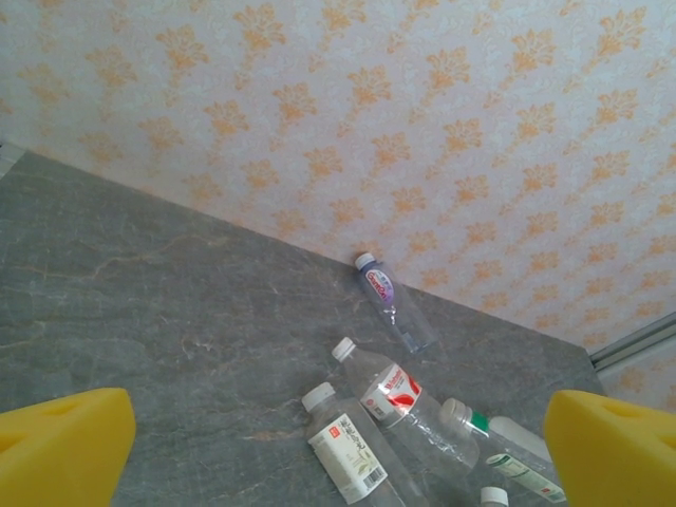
Input: Does point (477, 34) fall at a range of less than 600mm from the camera? Return a boolean.
Output: True
Input: Can you tell me whether point (655, 370) or point (61, 244) is closer to the camera?
Output: Point (61, 244).
Input: What's the camera depth reading for point (503, 304)? I need it in mm.
Output: 808mm.
Input: From the viewpoint of this shot, is point (503, 434) under 1000mm away? Return a boolean.
Output: True
